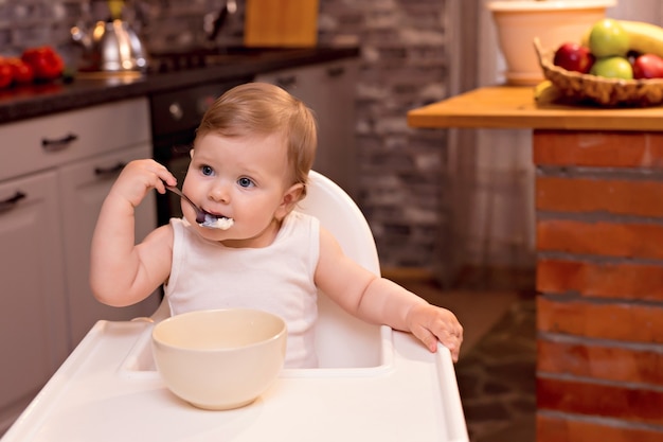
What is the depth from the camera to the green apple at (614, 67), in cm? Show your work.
Opposite edges: (590, 69), (633, 71)
Actual size across the line of sight ≈ 9.4 cm
Size in pixels = √((633 - 590)² + (71 - 69)²) = 43 px
Focal length ≈ 920 px
Distance = focal length × actual size / size in pixels = 920 × 9.4 / 43 = 201.1 cm
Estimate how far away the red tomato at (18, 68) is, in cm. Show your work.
Opposite edges: (5, 57), (32, 81)
Actual size across the line of sight ≈ 10.3 cm
Size in pixels = √((32 - 5)² + (81 - 57)²) = 36 px
Distance = focal length × actual size / size in pixels = 920 × 10.3 / 36 = 263.2 cm
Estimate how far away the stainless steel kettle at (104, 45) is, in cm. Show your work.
Opposite edges: (72, 39), (140, 39)
Actual size across the line of sight ≈ 22.3 cm
Size in pixels = 140 - 72 = 68 px
Distance = focal length × actual size / size in pixels = 920 × 22.3 / 68 = 301.7 cm
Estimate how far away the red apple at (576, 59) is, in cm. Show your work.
Opposite edges: (556, 50), (593, 64)
Actual size across the line of sight ≈ 9.0 cm
Size in pixels = √((593 - 556)² + (64 - 50)²) = 40 px
Distance = focal length × actual size / size in pixels = 920 × 9.0 / 40 = 207.0 cm
